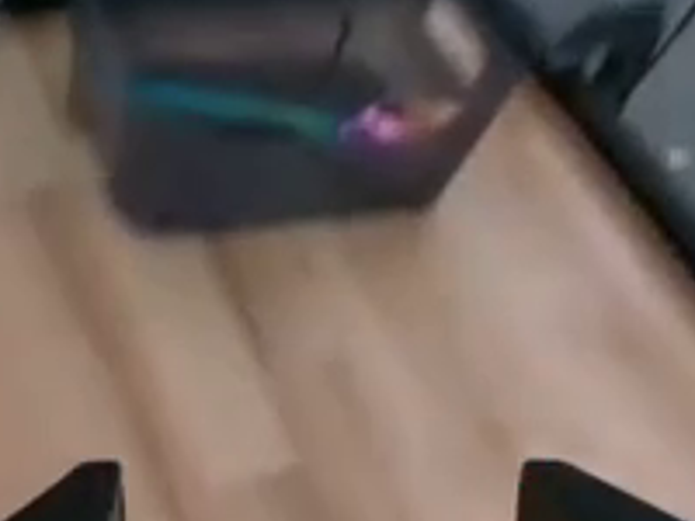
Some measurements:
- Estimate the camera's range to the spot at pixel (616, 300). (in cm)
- Roughly 58.3 cm from the viewpoint.
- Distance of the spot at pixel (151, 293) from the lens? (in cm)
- It's 50.1 cm away.
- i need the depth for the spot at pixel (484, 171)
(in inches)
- 24.6 in.
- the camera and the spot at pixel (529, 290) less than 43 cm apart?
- nope
